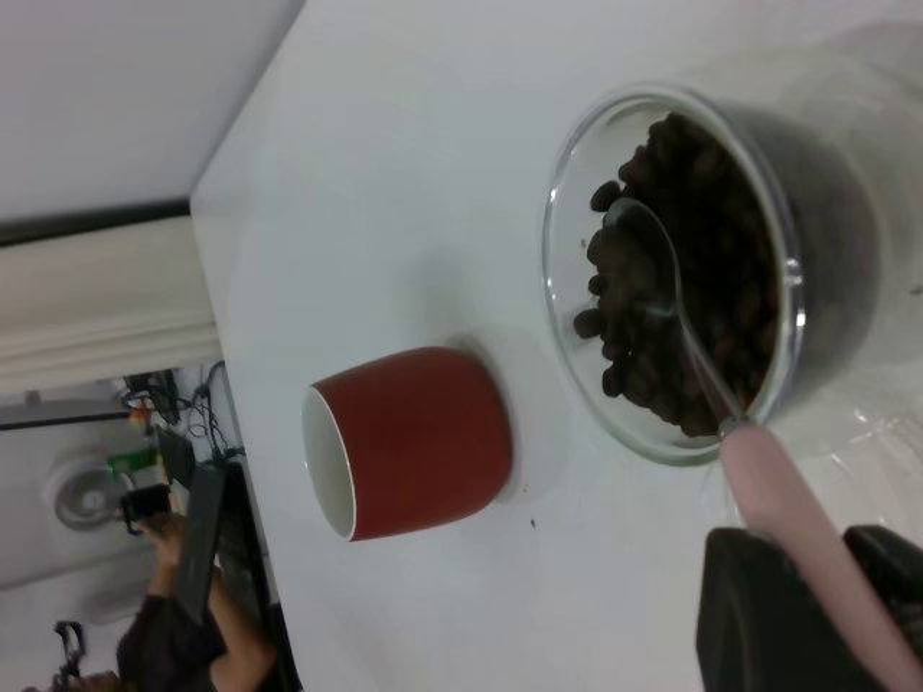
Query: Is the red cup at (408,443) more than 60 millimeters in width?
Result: Yes
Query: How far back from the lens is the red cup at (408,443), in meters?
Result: Approx. 0.410 meters
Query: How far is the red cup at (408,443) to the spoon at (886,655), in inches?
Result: Approx. 12.1 inches
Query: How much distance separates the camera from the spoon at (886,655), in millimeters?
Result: Approx. 112 millimeters
